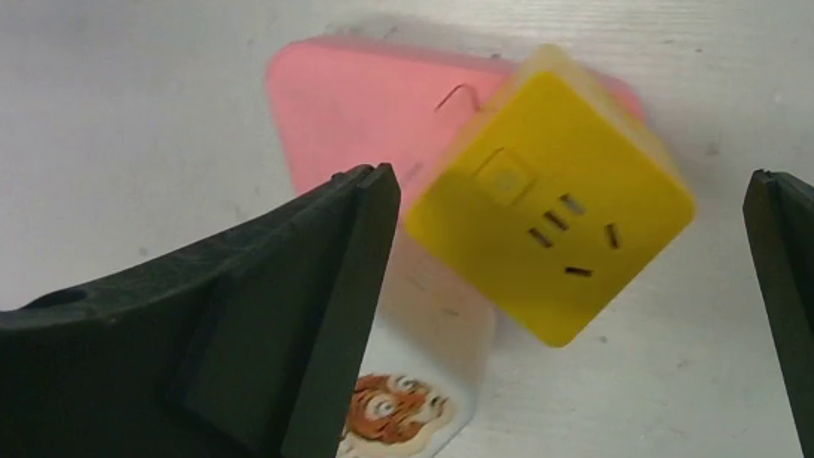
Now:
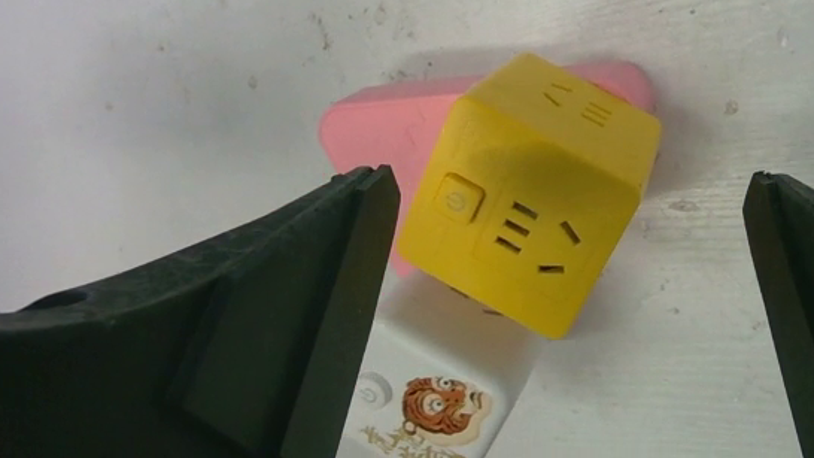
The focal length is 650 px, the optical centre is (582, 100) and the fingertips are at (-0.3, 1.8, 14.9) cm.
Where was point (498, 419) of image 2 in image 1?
[453, 431]
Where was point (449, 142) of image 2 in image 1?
[513, 113]
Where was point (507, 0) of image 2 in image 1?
out of view
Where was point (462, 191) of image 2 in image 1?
[514, 170]
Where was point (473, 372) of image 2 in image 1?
[441, 373]
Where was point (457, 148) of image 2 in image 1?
[516, 123]
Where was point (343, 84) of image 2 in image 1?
[273, 24]
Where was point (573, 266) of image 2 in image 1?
[602, 271]
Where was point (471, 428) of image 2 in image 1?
[419, 439]
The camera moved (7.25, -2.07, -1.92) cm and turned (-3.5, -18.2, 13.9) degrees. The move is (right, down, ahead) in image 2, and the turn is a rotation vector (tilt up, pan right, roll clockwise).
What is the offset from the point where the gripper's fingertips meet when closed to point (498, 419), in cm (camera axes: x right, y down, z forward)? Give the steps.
Match in image 1: (453, 431)
Lens distortion: small
Corrected for the turn = (453, 431) rotated by (3.5, 18.2, -13.9) degrees = (737, 380)
Shift in x = 737 - 498 = 239 px
Pixels from centre = 737 - 582 = 155 px
Depth = (focal length * move right - pixels from centre * move ahead) / shift = (650 * 7.25 - 155 * (-1.92)) / 239 = (4712.5 - (-297.6)) / 239 = 5010.1 / 239 = 21.0 cm
Right of the camera = (x - centre x) * depth / focal length = (498 - 582) * 21.0 / 650 = -2.7 cm
Down from the camera = (y - centre y) * depth / focal length = (419 - 100) * 21.0 / 650 = 10.3 cm
Offset = (right, down, depth) - fingertips = (-2.7, 10.3, 21.0) - (-0.3, 1.8, 14.9) = (-2.4, 8.5, 6.1) cm
Between the fingers? no
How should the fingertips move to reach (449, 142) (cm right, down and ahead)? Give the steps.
Match in image 1: (513, 113)
Lens distortion: small
Corrected for the turn = (513, 113) rotated by (3.5, 18.2, -13.9) degrees = (720, 64)
Shift in x = 720 - 449 = 271 px
Pixels from centre = 720 - 582 = 138 px
Depth = (focal length * move right - pixels from centre * move ahead) / shift = (650 * 7.25 - 138 * (-1.92)) / 271 = (4712.5 - (-264.96)) / 271 = 4977.46 / 271 = 18.4 cm
Right of the camera = (x - centre x) * depth / focal length = (449 - 582) * 18.4 / 650 = -3.8 cm
Down from the camera = (y - centre y) * depth / focal length = (142 - 100) * 18.4 / 650 = 1.2 cm
Offset = (right, down, depth) - fingertips = (-3.8, 1.2, 18.4) - (-0.3, 1.8, 14.9) = (-3.5, -0.6, 3.5) cm
Between the fingers? no
